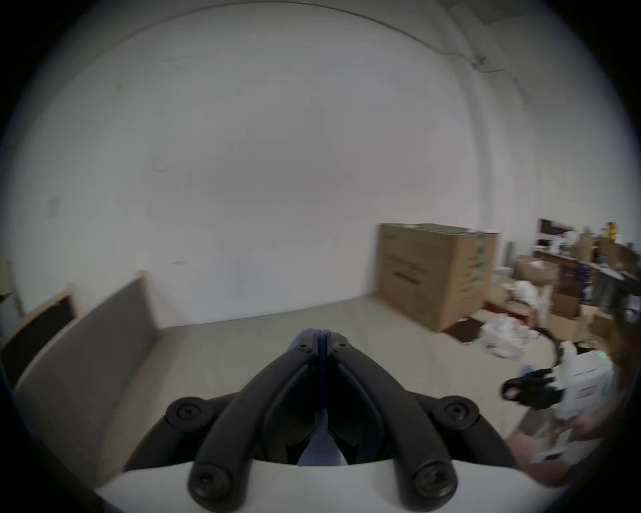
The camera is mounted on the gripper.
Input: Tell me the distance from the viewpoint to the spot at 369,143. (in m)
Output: 1.098 m
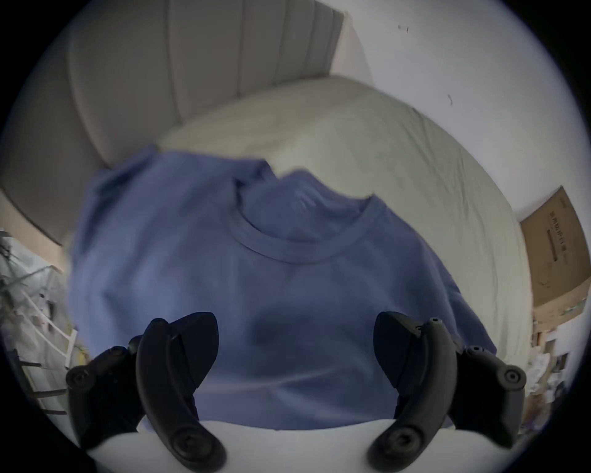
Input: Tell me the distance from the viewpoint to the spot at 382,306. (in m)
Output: 0.142 m
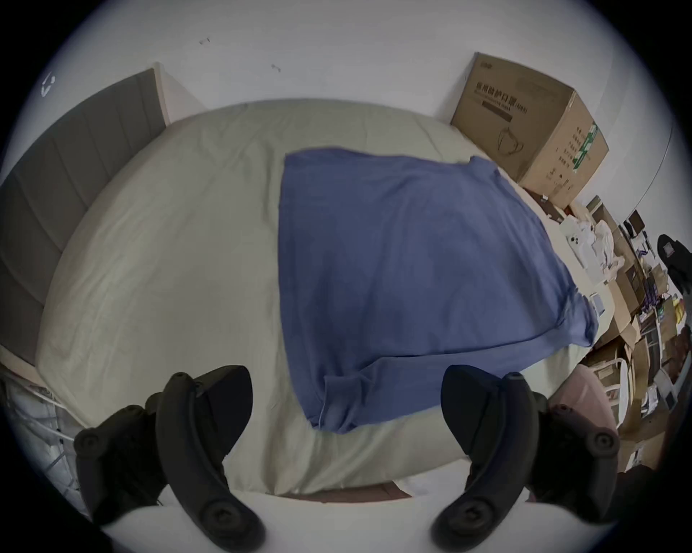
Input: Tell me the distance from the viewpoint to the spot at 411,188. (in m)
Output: 0.343 m
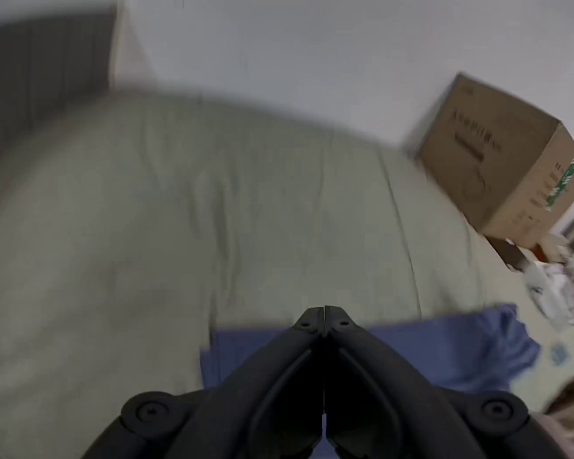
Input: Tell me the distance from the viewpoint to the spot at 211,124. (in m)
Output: 0.679 m
